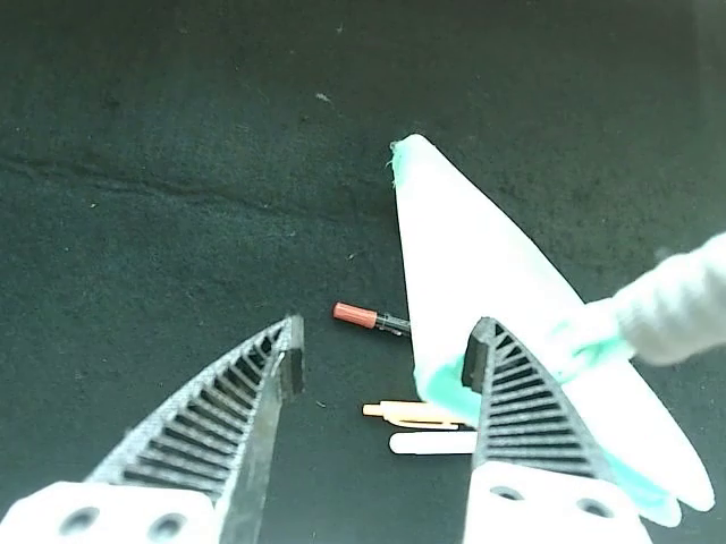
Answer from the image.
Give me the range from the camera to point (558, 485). 78 mm from the camera.
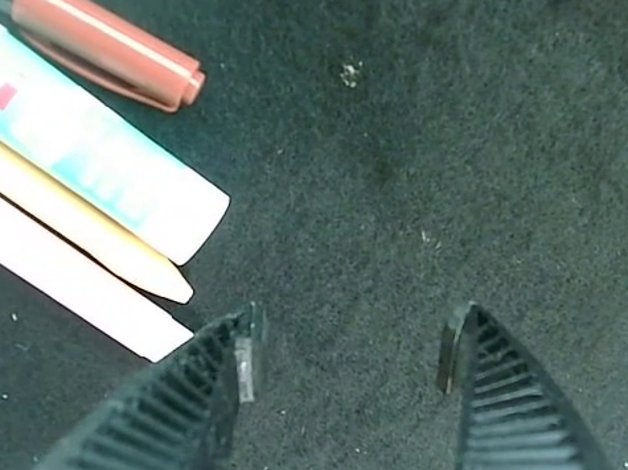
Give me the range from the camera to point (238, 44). 162 mm from the camera.
